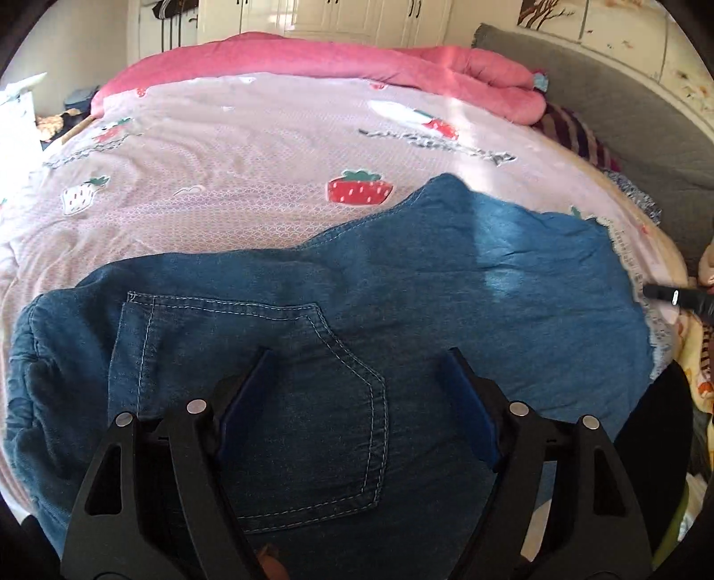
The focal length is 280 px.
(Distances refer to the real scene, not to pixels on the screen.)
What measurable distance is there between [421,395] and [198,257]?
0.123m

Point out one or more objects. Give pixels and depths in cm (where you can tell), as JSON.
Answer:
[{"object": "striped cloth", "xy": [575, 133]}, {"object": "grey padded headboard", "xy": [625, 103]}, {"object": "strawberry-print bedsheet", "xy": [222, 178], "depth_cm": 21.0}, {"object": "rolled pink quilt", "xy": [357, 62], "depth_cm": 52.3}]

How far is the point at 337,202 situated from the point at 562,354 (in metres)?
0.188

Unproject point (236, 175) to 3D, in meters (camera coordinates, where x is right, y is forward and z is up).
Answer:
(-0.106, 0.214, 0.097)

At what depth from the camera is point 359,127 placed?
320mm

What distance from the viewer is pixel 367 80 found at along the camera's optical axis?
0.538 meters

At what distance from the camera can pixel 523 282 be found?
0.498 ft

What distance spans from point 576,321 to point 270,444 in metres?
0.190

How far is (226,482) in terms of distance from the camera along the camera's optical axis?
7.2 cm

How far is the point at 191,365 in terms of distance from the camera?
0.094 metres

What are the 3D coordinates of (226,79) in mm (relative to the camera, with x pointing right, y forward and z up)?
(-298, 443, 468)

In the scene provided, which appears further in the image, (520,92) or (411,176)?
(520,92)

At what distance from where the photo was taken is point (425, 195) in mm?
170

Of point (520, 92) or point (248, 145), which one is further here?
point (520, 92)

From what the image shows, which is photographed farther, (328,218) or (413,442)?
(328,218)

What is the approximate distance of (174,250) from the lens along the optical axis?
0.148 m

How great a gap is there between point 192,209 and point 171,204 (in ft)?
0.084

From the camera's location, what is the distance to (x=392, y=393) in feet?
0.337
